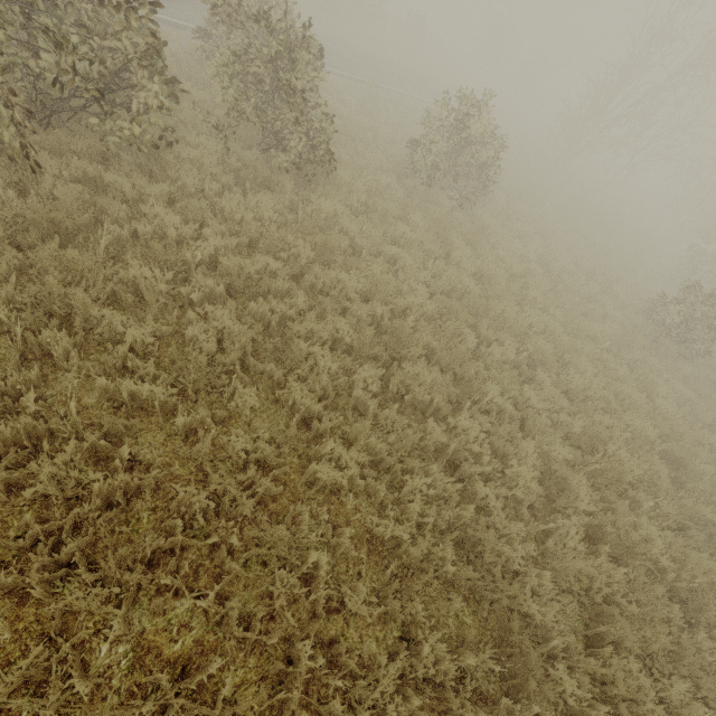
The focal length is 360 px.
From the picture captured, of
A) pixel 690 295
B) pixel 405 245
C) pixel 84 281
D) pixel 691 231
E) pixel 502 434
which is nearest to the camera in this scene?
pixel 84 281

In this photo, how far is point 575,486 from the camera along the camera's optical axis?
206 inches

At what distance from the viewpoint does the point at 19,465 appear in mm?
3143

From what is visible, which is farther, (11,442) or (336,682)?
(11,442)

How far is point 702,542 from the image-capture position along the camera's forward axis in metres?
5.83

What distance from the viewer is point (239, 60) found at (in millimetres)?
7020

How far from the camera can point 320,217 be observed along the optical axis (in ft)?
24.6

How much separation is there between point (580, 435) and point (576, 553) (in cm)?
265

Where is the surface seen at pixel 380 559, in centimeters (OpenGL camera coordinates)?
(26, -225, -399)

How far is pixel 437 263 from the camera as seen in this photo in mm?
8523

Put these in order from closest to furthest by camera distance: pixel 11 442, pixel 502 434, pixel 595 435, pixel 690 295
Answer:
pixel 11 442, pixel 502 434, pixel 595 435, pixel 690 295

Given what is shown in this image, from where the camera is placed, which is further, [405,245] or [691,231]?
[691,231]

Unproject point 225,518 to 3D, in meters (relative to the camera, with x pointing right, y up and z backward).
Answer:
(-1.28, -1.55, -3.45)

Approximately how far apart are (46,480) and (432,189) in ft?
34.9

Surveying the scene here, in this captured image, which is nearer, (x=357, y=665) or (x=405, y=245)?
(x=357, y=665)

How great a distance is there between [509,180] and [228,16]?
13.1 meters

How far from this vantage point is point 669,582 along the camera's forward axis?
5254 mm

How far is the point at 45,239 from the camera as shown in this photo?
4.46 m

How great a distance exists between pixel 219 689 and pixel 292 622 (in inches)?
28.5

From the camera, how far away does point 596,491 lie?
5871mm

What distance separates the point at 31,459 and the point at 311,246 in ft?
16.3
